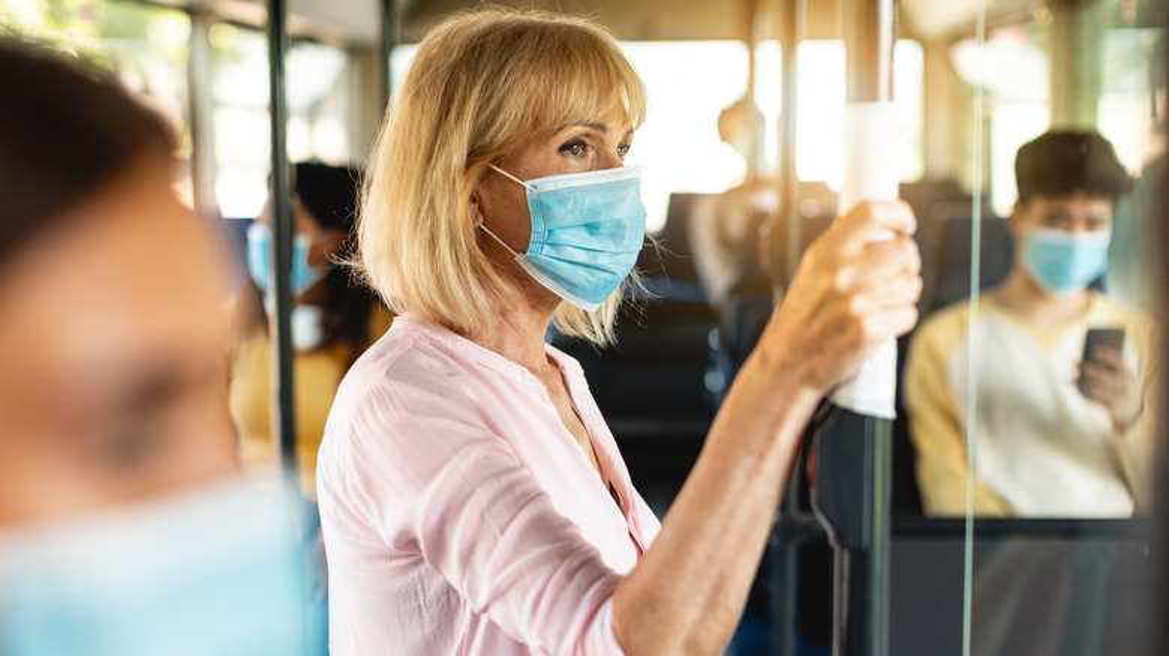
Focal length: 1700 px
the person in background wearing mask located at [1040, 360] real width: 36.2 cm
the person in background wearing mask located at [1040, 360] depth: 261.0 cm
